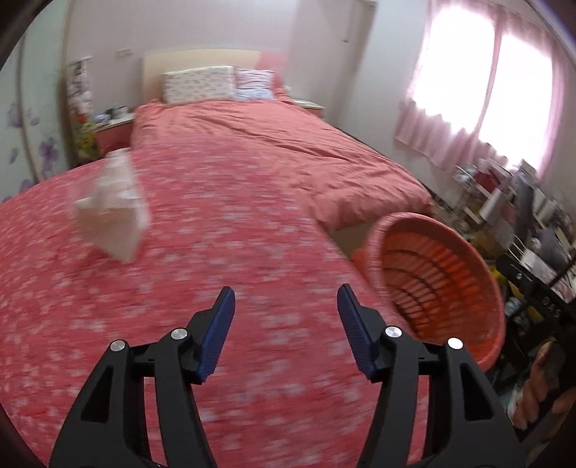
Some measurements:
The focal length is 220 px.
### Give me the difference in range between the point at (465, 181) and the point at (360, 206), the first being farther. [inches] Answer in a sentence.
Behind the point at (360, 206), at a greater camera distance, sits the point at (465, 181), by 24.0 in.

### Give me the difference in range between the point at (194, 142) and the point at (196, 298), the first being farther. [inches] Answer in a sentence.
Behind the point at (196, 298), at a greater camera distance, sits the point at (194, 142), by 8.9 in.

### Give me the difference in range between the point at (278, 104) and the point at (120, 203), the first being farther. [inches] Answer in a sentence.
Behind the point at (120, 203), at a greater camera distance, sits the point at (278, 104), by 65.3 in.

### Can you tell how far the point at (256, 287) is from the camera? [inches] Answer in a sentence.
The point at (256, 287) appears at a camera distance of 7.4 in.

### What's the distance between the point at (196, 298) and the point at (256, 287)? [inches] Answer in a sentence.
distance from the point at (196, 298) to the point at (256, 287) is roughly 2.1 in

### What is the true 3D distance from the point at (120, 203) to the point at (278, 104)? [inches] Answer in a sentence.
The point at (120, 203) and the point at (278, 104) sit about 80.3 in from each other.

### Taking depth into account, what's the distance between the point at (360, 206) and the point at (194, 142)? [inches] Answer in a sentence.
The actual distance between the point at (360, 206) and the point at (194, 142) is close to 24.3 in.

